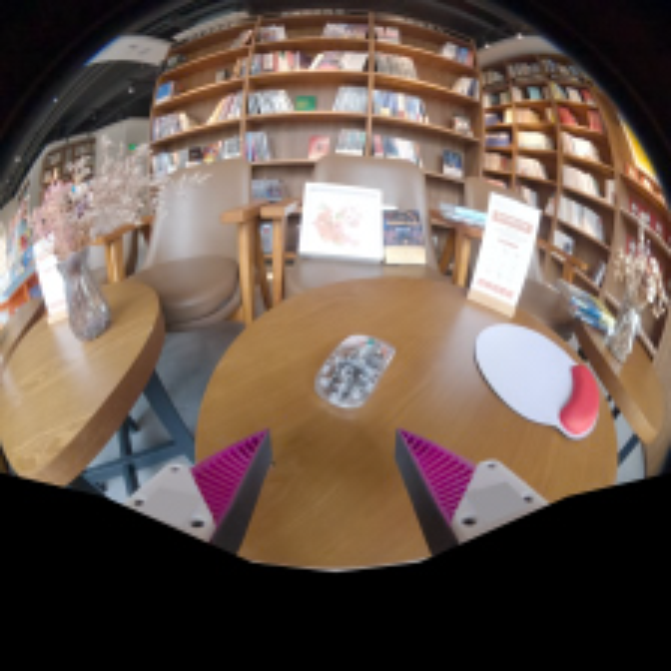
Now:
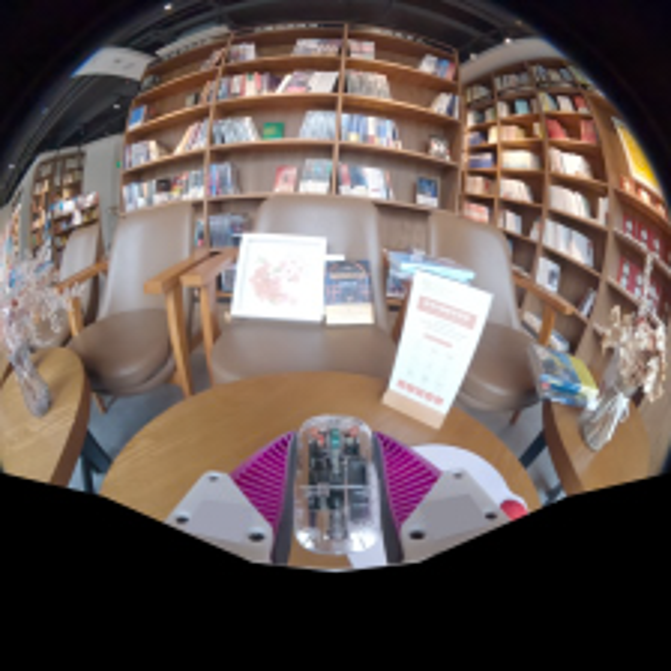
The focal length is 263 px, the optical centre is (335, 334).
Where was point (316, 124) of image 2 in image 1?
[348, 98]
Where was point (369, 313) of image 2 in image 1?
[423, 254]
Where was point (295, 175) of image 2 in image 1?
[328, 144]
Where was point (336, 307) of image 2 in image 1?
[394, 248]
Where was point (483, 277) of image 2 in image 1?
hidden
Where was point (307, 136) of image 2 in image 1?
[340, 109]
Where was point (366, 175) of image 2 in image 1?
[398, 145]
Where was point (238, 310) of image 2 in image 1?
[304, 248]
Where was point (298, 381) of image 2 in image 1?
[396, 282]
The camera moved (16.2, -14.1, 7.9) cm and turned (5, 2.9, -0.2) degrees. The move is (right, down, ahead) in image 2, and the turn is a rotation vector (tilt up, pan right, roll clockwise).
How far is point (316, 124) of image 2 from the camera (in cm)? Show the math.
Match in image 1: (348, 98)
Lens distortion: too large to triangulate
Estimated depth ≈ 129.5 cm
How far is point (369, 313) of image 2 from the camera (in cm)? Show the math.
Match in image 1: (423, 254)
Lens distortion: too large to triangulate
Estimated depth ≈ 85.3 cm
